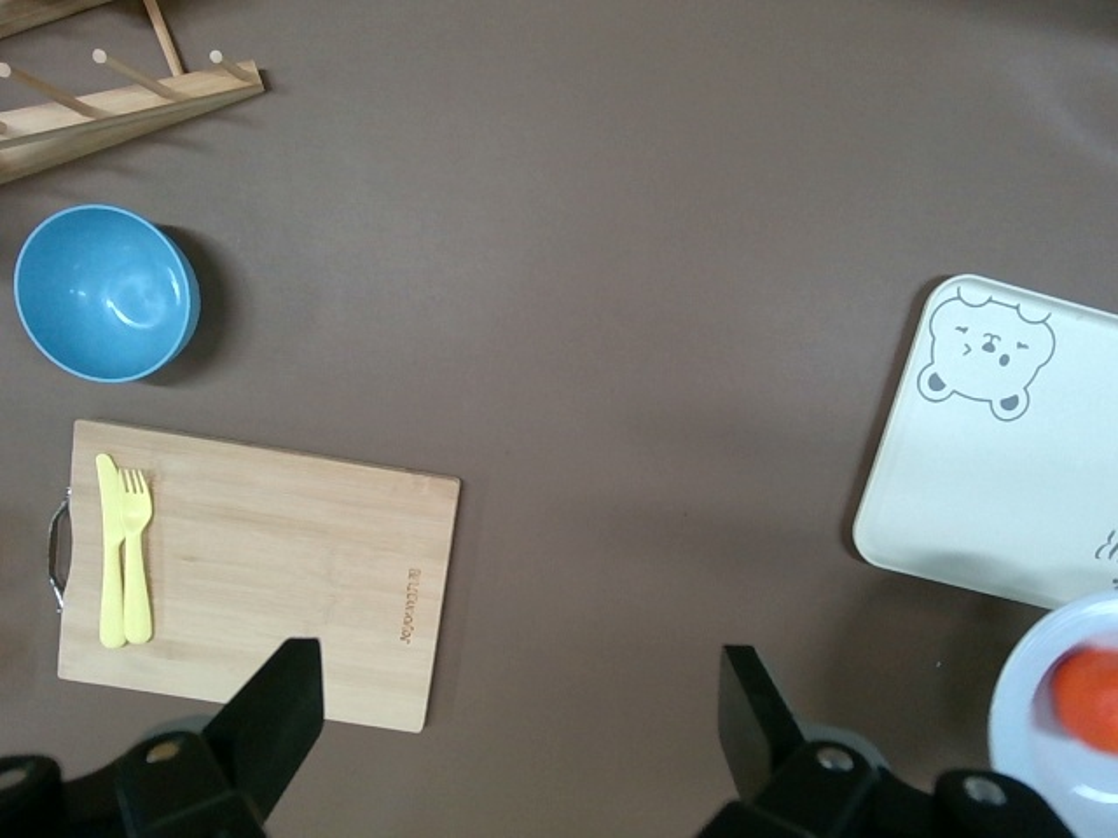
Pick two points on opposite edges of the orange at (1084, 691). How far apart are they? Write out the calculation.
Actual size ≈ 7.1 cm
Edge pixels: (1084, 648), (1084, 741)
Size in the image = 741 - 648 = 93 px
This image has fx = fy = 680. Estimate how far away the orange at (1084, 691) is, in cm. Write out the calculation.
Depth = focal length * actual size / size in the image = 680 * 7.1 / 93 = 51.9 cm
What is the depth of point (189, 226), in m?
0.565
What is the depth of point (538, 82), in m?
0.556
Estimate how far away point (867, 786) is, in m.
0.101
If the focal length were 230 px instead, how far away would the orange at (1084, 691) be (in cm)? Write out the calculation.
Depth = focal length * actual size / size in the image = 230 * 7.1 / 93 = 17.6 cm
